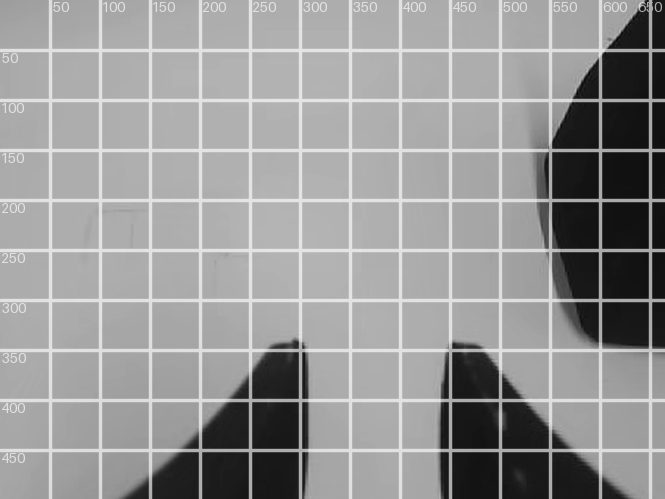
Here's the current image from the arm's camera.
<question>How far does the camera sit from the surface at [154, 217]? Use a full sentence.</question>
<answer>The distance between the lens and the surface at [154, 217] is 0.466 meters.</answer>
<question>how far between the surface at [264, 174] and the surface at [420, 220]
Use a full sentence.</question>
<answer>Measured point to point, the surface at [264, 174] and the surface at [420, 220] are 0.112 meters apart.</answer>
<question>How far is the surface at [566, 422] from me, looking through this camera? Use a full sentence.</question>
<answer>The z-distance from the camera to the surface at [566, 422] is 0.390 meters.</answer>
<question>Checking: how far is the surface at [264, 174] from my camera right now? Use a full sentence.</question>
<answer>The picture puts the surface at [264, 174] at a depth of 0.496 meters.</answer>
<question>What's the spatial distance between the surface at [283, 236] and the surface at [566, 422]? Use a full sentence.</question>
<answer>The Euclidean distance from the surface at [283, 236] to the surface at [566, 422] measures 0.201 meters.</answer>
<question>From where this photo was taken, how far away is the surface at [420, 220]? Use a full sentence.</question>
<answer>The estimated depth of the surface at [420, 220] from the camera is 0.478 meters.</answer>
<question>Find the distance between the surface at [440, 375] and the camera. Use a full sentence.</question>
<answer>The z-distance from the camera to the surface at [440, 375] is 0.406 meters.</answer>
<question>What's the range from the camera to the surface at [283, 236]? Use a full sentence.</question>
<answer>From the lens, the surface at [283, 236] is about 0.466 meters away.</answer>
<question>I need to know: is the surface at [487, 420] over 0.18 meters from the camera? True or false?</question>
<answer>false</answer>
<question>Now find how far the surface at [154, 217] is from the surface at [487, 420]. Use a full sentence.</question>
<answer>The 3D distance between the surface at [487, 420] and the surface at [154, 217] comes to 0.399 meters.</answer>
